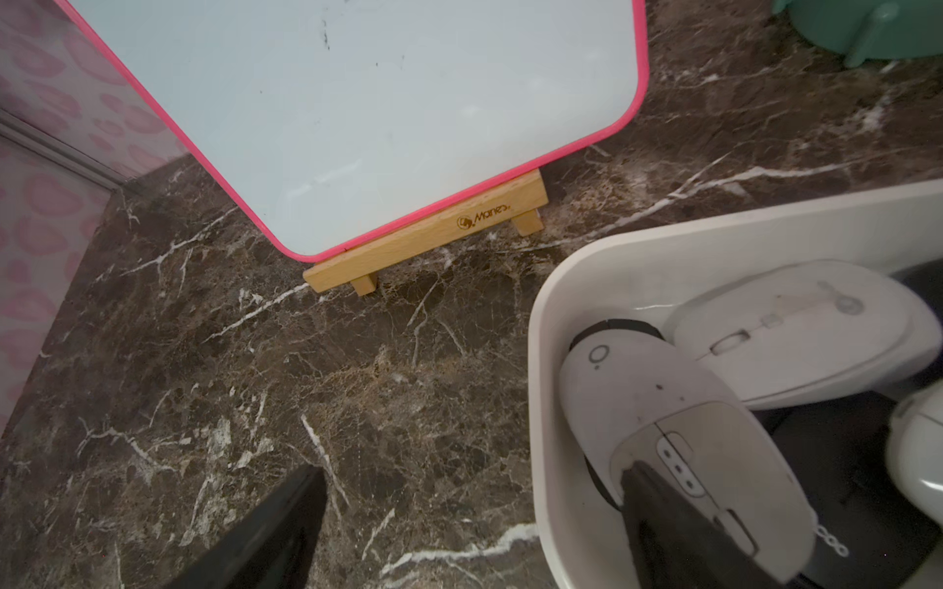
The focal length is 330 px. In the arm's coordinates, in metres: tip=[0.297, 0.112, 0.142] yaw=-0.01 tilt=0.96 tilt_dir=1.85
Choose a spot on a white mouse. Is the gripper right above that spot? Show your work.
White mouse: at (650, 408)
Spot straight below the gripper: (549, 474)
Error right in the image ≈ 0.056 m
Error up in the image ≈ 0.026 m
Image right, in the arm's axes = (cos(yaw), sin(yaw)) = (cos(-0.01), sin(-0.01)) = (1.000, -0.010)
Image up, in the arm's axes = (-sin(yaw), cos(yaw)) = (0.010, 1.000)
Move = error right · image right + error up · image up = 0.056 · (1.000, -0.010) + 0.026 · (0.010, 1.000) = (0.056, 0.025) m
New position = tip + move = (0.297, 0.112) + (0.056, 0.025) = (0.353, 0.137) m
Distance to move = √(0.056² + 0.025²) = 0.061 m
Lined up (within 0.02 m)? 0.061 ≥ 0.02, so no
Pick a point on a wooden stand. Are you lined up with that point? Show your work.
Wooden stand: at (512, 201)
Spot straight below the gripper: (549, 474)
Error right in the image ≈ 0.001 m
Error up in the image ≈ 0.150 m
Image right, in the arm's axes = (cos(yaw), sin(yaw)) = (cos(-0.01), sin(-0.01)) = (1.000, -0.010)
Image up, in the arm's axes = (-sin(yaw), cos(yaw)) = (0.010, 1.000)
Move = error right · image right + error up · image up = 0.001 · (1.000, -0.010) + 0.150 · (0.010, 1.000) = (0.003, 0.150) m
New position = tip + move = (0.297, 0.112) + (0.003, 0.150) = (0.300, 0.262) m
Distance to move = √(0.003² + 0.150²) = 0.150 m
Lined up (within 0.02 m)? 0.150 ≥ 0.02, so no
